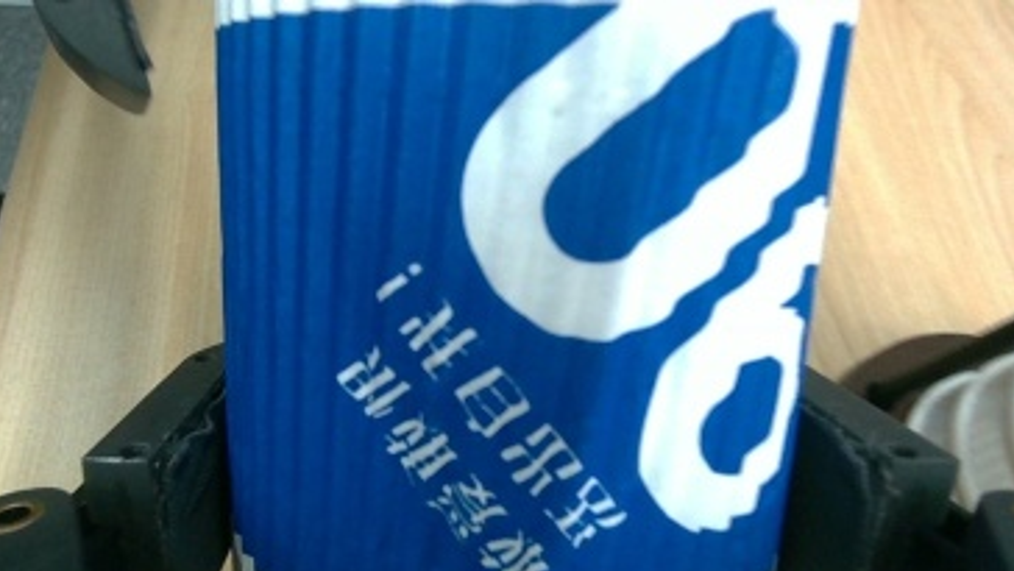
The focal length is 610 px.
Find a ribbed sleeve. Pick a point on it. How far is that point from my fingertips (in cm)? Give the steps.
Where the fingertips would meet: pixel (478, 369), depth ≈ 11.2 cm
Ribbed sleeve: pixel (511, 318), depth ≈ 5.1 cm
Ahead = object depth - fingertip depth = 5.1 - 11.2 = -6.1 cm
Right of the fingertips ≈ -0.2 cm
Down from the fingertips ≈ -0.8 cm
Total distance = √(ahead² + right² + down²) = √((-6.1)² + (-0.2)² + (-0.8)²) = 6.2 cm
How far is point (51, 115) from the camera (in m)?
0.198
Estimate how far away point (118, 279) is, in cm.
17.4
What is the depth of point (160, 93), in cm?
20.8
